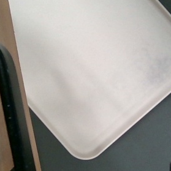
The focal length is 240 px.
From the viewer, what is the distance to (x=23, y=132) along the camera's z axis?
13.2 cm

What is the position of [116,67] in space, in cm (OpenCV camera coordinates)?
(5.2, -2.9, 38.3)

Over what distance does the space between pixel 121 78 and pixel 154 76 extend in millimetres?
53

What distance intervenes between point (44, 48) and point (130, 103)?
0.169m

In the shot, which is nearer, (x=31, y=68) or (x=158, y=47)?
(x=158, y=47)

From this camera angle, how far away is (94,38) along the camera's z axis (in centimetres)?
38.7

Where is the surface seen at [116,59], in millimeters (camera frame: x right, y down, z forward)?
(52, -43, 383)

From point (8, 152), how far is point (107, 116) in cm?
22.8

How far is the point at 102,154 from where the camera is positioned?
0.392 metres

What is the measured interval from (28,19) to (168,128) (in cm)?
29.2

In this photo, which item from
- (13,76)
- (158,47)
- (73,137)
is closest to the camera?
(13,76)

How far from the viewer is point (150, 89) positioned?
14.79 inches

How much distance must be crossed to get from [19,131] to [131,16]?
30.2 cm

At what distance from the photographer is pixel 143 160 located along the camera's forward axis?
1.254 feet

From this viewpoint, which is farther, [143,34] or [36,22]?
[36,22]

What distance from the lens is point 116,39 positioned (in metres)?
0.382

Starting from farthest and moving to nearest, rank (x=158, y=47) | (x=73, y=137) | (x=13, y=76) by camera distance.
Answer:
(x=73, y=137) > (x=158, y=47) > (x=13, y=76)

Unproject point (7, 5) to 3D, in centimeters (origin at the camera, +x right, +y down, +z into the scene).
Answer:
(-7.7, -7.9, 24.5)

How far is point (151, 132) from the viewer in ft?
1.242

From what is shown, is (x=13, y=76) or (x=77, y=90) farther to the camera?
(x=77, y=90)

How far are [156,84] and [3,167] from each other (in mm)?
273

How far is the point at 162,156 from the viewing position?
0.377 metres

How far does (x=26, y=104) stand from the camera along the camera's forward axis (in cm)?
21.8
